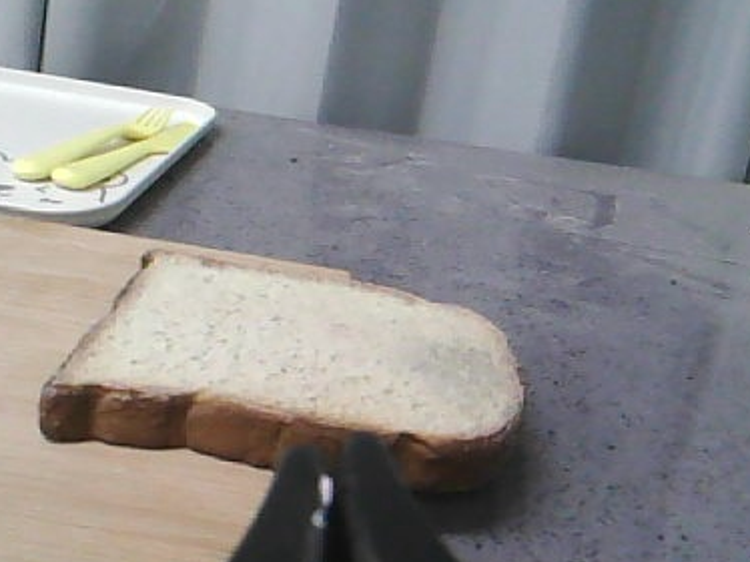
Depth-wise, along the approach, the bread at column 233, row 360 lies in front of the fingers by 17.7 centimetres.
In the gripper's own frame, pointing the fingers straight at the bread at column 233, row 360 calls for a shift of 3.2 centimetres left and 7.0 centimetres down.
